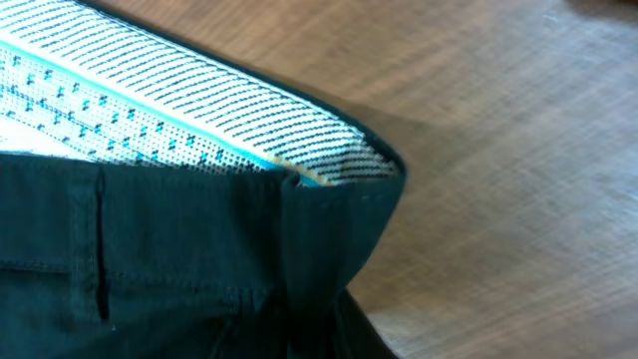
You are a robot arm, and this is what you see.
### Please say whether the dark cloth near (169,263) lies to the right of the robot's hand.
Nope

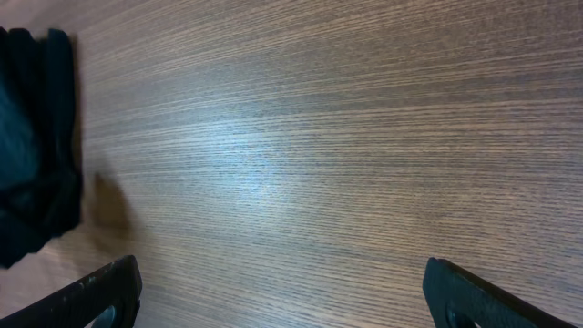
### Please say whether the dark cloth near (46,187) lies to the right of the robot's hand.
Nope

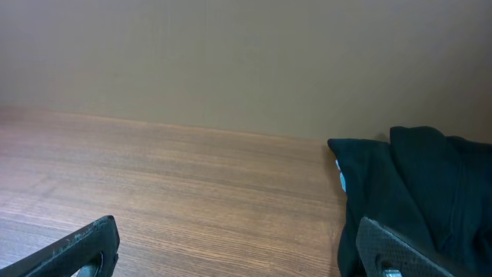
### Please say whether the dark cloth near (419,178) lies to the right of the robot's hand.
Yep

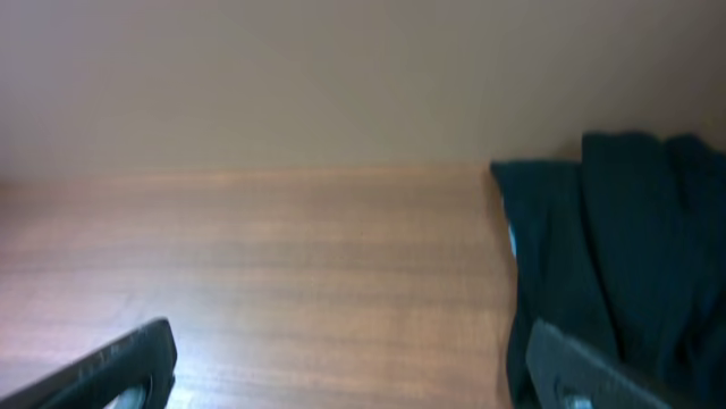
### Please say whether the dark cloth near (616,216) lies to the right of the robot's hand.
Yep

